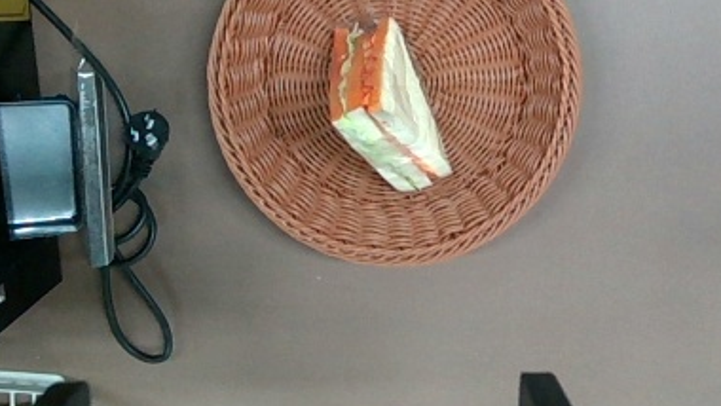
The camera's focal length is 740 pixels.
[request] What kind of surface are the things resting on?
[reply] They are on a plain, smooth grey-brown surface.
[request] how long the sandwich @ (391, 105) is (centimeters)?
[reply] 14.2
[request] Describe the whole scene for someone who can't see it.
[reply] Seen from above, a brown woven basket holds a wedge-shaped sandwich with an orange and green filling. To the left, a looped black cable with a plug lies beside a metal bar and a silver and black device. Parts of other objects show at the bottom edge, and the rest of the surface is mostly bare.
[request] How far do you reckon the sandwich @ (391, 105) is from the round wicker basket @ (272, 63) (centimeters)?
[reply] 14.5
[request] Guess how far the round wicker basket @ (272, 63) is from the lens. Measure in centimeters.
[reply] 61.2
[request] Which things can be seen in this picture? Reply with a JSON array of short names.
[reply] ["round wicker basket", "sandwich", "black cable with plug", "metal bar", "silver and black device", "light-coloured slotted object", "black object at the bottom edge"]
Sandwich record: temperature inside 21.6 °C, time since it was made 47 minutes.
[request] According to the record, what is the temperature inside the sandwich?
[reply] 21.6 °C
